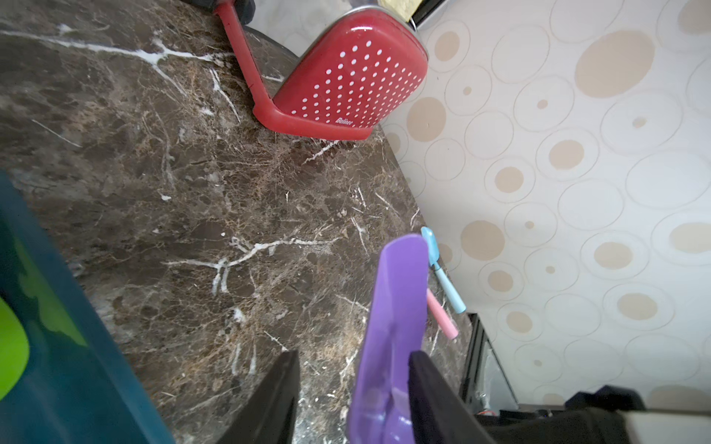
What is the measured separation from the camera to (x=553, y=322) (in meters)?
0.623

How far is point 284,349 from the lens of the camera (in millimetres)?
261

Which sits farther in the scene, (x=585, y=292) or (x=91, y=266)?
(x=585, y=292)

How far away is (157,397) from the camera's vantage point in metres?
0.178

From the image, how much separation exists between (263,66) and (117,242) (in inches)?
12.26

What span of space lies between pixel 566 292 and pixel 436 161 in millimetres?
430

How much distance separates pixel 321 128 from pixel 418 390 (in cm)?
37.0

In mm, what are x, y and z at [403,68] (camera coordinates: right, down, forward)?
(73, -206, 356)

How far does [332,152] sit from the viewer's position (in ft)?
1.488

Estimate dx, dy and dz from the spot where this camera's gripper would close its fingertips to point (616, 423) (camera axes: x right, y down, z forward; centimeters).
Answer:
(14.1, 5.0, 3.7)

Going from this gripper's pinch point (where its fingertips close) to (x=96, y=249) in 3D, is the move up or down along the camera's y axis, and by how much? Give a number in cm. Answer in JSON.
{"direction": "up", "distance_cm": 3.1}

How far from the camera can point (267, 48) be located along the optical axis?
409mm

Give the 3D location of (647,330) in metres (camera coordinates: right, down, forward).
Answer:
(0.636, 0.219, 0.535)

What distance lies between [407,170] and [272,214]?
512 millimetres

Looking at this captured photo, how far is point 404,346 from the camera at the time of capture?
100 mm

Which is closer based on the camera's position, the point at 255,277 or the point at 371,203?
the point at 255,277

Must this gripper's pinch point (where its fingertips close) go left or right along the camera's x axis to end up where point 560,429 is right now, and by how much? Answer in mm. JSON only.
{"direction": "right", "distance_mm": 115}

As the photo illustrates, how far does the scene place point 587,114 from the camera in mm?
506

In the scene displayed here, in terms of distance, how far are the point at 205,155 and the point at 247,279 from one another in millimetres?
134

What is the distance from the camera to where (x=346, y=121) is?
416 millimetres

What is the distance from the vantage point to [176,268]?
0.214 m

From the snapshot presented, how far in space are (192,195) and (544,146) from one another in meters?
0.676

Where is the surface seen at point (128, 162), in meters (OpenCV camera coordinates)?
(-0.194, -0.048, 0.215)

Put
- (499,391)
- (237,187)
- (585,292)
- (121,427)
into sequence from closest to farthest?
(121,427) → (237,187) → (585,292) → (499,391)

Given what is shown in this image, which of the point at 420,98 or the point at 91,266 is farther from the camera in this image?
the point at 420,98

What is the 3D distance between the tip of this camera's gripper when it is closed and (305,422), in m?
0.213

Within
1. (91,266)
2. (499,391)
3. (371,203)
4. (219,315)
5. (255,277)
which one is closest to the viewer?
(91,266)
